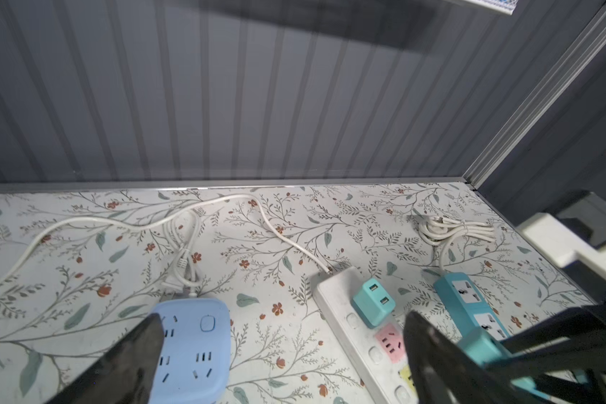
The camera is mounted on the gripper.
[request] In a swap of the teal power strip and the light-blue socket block at <194, 349>, is the teal power strip's trip across the image toward the left or right?
[reply] left
[request] For a person facing the camera, which one is on their left, the light-blue socket block at <194, 349> or the teal power strip?
[reply] the teal power strip
